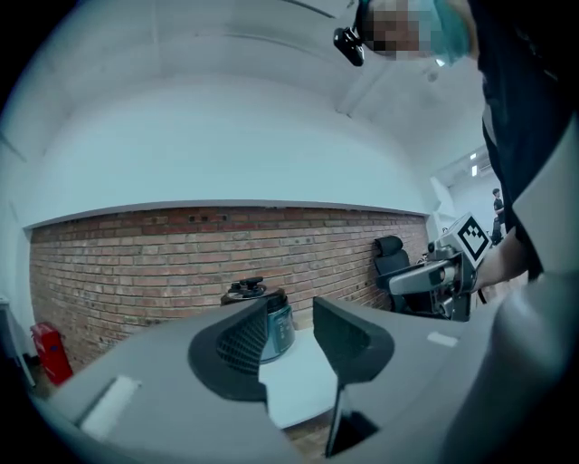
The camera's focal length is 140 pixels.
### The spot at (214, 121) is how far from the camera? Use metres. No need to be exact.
Approximately 0.72 metres.

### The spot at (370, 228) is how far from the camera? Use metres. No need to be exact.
Approximately 1.18 metres.

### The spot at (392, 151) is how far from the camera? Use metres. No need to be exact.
Approximately 1.62 metres.

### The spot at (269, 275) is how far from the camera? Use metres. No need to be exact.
Approximately 0.78 metres.

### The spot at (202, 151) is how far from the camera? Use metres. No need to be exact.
Approximately 0.65 metres.

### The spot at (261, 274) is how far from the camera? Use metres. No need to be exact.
Approximately 0.77 metres.

